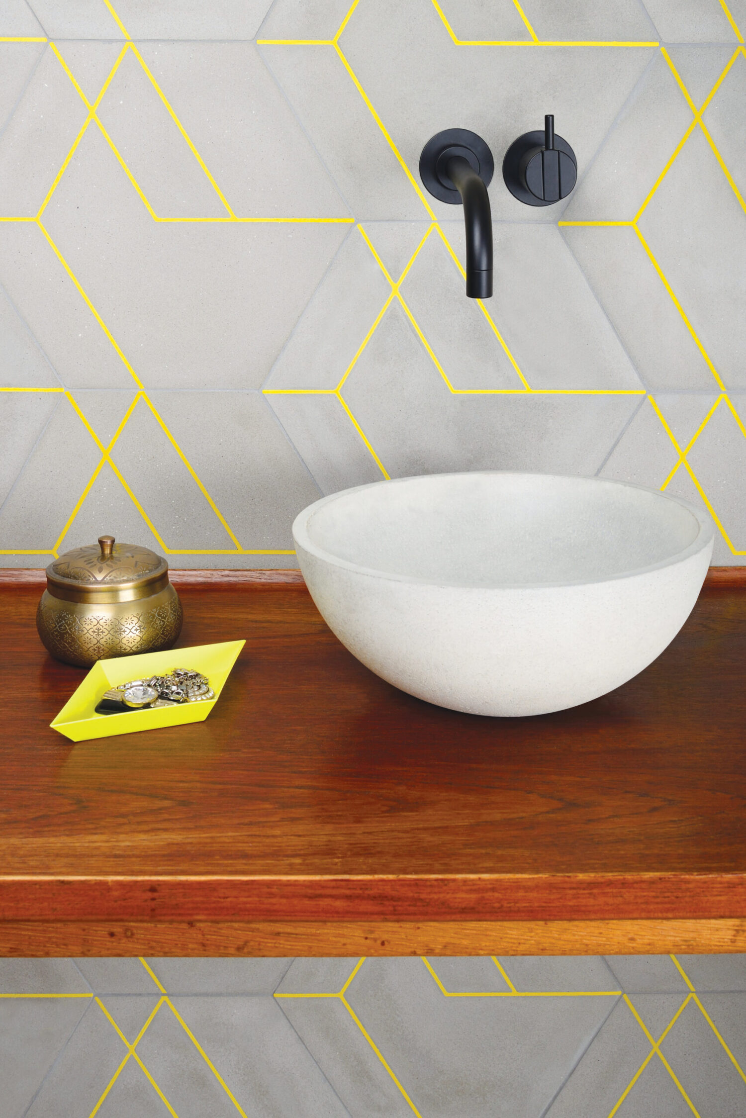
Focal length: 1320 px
**Looking at this picture, how long is the yellow tray (mm)? Roughly is fine.**
That's around 175mm.

**How long is the brass jar lid in reality (mm)? Roughly is fine.**
It measures roughly 105mm.

**how wide would u say the brass jar is
I need it in mm. Roughly is fine.**
Maybe 122mm.

**Estimate how far the brass jar lid near (x=106, y=573) lies from the yellow tray near (x=143, y=668) in the physical scene. I need it in mm. Roughly is fine.**
The distance is about 89mm.

